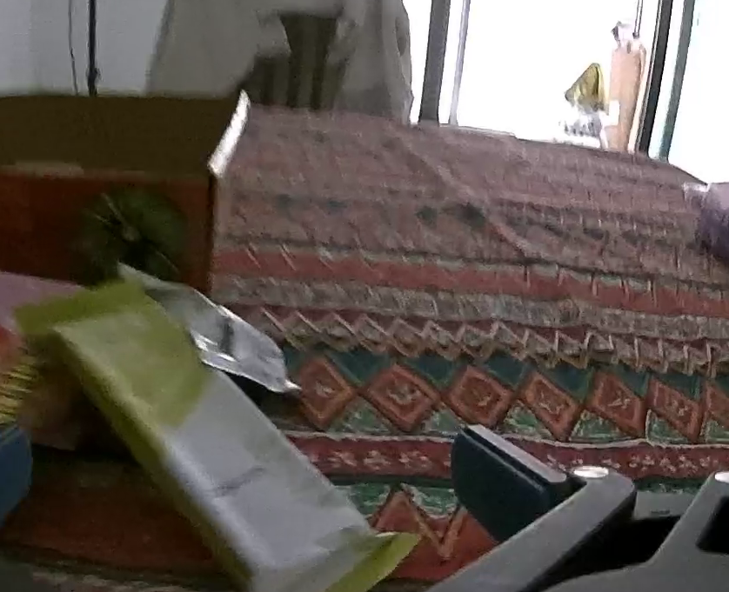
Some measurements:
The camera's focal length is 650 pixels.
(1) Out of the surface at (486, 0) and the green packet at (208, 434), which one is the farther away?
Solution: My answer is the surface at (486, 0).
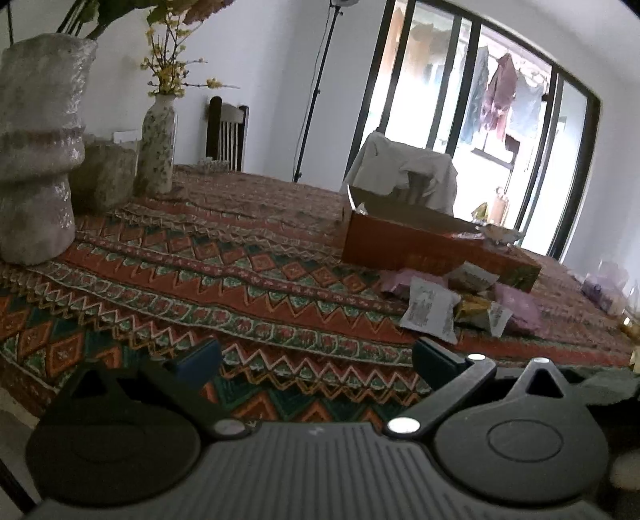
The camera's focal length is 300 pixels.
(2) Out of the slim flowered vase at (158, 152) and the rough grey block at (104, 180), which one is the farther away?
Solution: My answer is the slim flowered vase.
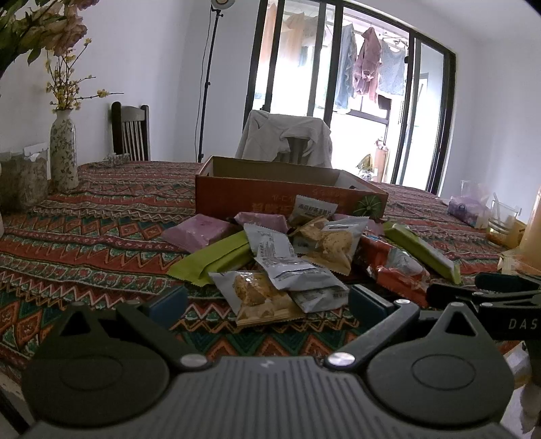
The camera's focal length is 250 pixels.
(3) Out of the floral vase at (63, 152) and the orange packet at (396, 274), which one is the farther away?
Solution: My answer is the floral vase.
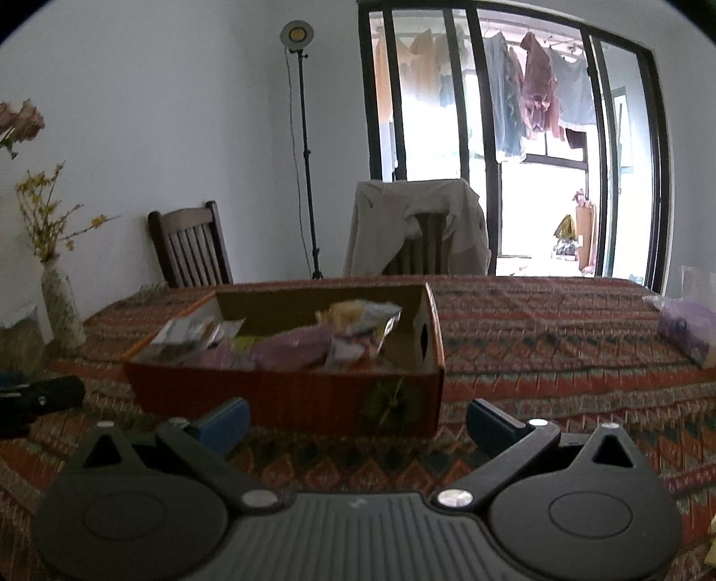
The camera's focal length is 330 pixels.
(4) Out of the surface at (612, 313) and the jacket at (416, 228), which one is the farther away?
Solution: My answer is the jacket at (416, 228).
